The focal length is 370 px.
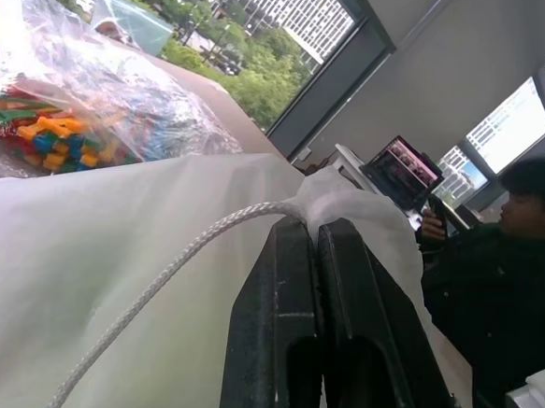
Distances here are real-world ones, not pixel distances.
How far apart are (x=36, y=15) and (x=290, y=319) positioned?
0.356 metres

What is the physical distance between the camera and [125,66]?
0.423 metres

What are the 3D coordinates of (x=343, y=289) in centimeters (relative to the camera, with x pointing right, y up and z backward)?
(1.3, -1.5, -6.5)

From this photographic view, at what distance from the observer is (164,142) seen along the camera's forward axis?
1.194 ft

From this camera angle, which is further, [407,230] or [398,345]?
[407,230]

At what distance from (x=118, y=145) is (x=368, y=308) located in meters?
0.283

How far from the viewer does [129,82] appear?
399mm

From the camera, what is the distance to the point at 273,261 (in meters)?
0.072

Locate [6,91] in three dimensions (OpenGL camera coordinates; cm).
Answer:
(-18.3, 7.8, -25.6)

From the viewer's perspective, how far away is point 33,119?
26.2cm

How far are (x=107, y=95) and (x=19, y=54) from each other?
0.075 m

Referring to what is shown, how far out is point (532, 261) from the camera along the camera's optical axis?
0.872 metres

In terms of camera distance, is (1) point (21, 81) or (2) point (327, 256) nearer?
(2) point (327, 256)

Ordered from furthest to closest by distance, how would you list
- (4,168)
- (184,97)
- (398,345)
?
(184,97) → (4,168) → (398,345)

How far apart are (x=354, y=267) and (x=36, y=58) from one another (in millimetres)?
316

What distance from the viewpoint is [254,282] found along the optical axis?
0.072 meters

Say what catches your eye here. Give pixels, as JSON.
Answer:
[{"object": "white cord", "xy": [163, 282]}]

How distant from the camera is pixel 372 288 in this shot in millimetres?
66
